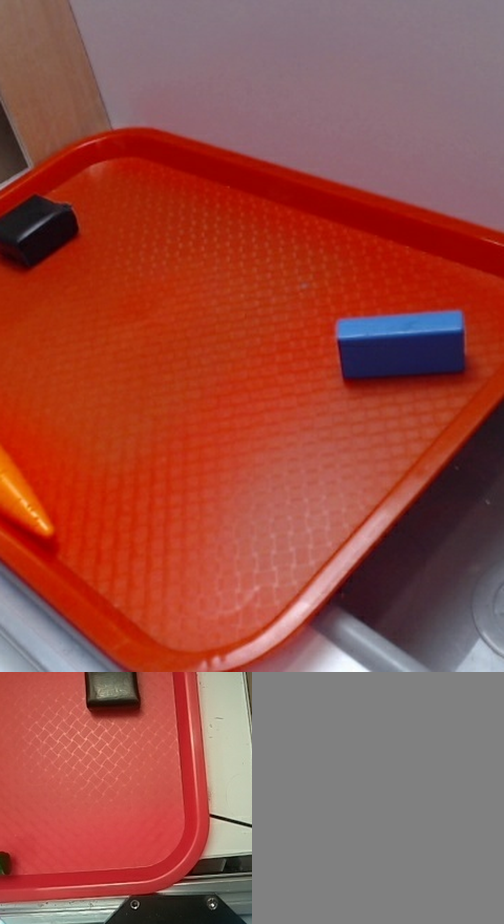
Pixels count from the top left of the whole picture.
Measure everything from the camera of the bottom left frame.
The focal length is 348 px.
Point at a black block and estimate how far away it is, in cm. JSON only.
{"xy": [110, 675], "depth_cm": 30.2}
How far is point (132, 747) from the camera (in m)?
0.310
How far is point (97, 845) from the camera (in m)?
0.302
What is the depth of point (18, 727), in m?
0.311
